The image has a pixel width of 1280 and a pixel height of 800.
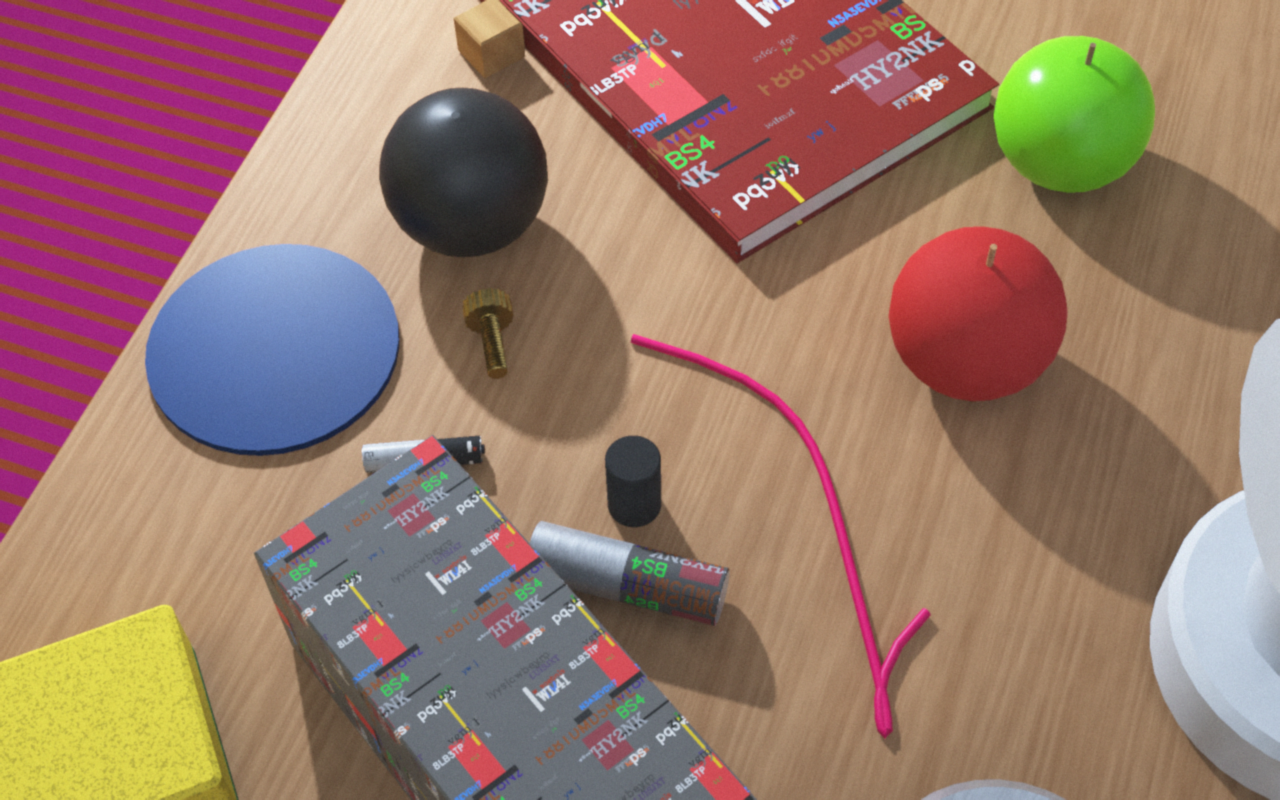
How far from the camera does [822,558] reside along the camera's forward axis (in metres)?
0.64

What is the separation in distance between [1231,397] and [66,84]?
1228 millimetres

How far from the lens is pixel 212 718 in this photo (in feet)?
1.96

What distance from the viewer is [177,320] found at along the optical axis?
2.289 feet

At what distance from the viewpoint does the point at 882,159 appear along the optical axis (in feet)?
2.40

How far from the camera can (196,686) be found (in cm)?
58.2

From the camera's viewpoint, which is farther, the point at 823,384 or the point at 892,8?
the point at 892,8

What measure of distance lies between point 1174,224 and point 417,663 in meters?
0.37

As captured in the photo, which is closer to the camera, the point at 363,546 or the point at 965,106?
the point at 363,546

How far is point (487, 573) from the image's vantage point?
0.56m

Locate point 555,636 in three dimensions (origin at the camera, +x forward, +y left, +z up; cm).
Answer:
(54.7, 2.6, -7.3)

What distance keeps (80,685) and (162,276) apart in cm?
95.1

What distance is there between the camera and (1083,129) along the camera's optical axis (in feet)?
2.25

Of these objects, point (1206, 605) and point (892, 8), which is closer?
point (1206, 605)

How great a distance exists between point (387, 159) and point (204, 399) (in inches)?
4.57

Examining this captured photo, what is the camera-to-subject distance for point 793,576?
63.5cm

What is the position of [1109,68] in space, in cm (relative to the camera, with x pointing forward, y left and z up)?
(69.2, -18.4, 13.0)
